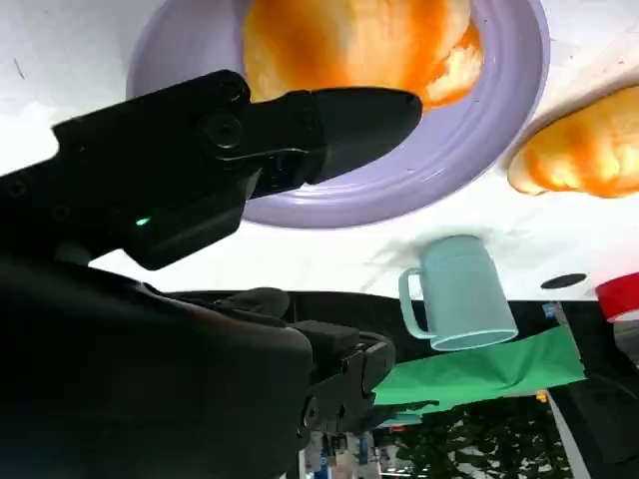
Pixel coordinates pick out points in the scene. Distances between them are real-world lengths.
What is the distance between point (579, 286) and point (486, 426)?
3691 millimetres

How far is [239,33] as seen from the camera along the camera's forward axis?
0.173 meters

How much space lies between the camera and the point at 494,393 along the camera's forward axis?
916 mm

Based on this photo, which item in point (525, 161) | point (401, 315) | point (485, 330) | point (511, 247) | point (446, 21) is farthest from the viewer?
point (401, 315)

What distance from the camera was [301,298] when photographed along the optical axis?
811mm

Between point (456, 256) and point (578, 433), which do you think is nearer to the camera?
point (456, 256)

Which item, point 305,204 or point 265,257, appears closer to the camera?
point 305,204

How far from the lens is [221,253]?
1.234ft

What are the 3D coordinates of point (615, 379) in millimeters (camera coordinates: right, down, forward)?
(808, 375, 1060)

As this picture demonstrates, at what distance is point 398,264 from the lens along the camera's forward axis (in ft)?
1.423

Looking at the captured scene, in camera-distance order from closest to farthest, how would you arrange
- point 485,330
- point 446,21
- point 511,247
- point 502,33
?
point 446,21, point 502,33, point 485,330, point 511,247

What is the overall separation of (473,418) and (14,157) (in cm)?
417.5

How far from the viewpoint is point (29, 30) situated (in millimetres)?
171

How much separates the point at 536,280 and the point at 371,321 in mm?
378

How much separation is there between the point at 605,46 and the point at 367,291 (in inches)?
14.10

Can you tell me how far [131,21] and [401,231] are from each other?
0.263 meters

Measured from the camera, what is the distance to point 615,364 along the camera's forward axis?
108.5 cm

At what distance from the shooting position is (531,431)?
3.538 m

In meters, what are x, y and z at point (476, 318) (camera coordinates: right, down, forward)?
(0.136, 0.066, 0.339)

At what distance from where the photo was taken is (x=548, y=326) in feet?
2.884

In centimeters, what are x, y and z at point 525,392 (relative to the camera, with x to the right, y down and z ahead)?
(49.5, 36.1, 93.4)

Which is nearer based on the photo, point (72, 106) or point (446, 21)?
point (446, 21)

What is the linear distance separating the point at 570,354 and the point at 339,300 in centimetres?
53.8
